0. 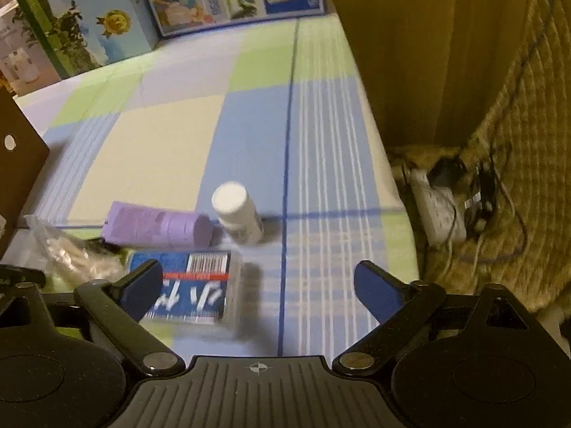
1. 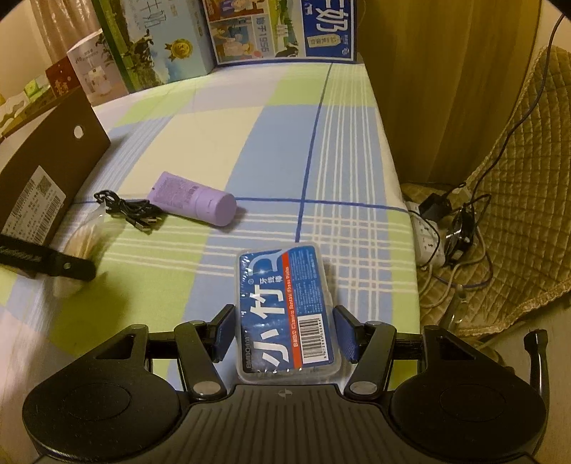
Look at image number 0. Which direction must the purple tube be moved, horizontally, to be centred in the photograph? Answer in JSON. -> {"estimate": "right"}
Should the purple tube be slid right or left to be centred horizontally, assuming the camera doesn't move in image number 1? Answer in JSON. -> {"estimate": "right"}
